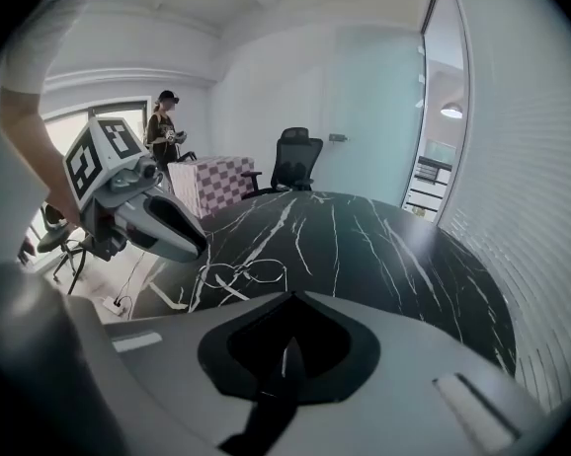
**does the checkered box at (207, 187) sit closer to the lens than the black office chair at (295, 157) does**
Yes

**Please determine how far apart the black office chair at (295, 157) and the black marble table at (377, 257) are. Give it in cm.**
139.0 cm

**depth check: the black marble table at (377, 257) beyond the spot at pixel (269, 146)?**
No

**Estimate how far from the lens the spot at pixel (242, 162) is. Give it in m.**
1.363 m

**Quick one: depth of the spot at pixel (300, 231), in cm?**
35.8 cm

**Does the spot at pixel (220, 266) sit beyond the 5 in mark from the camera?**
Yes

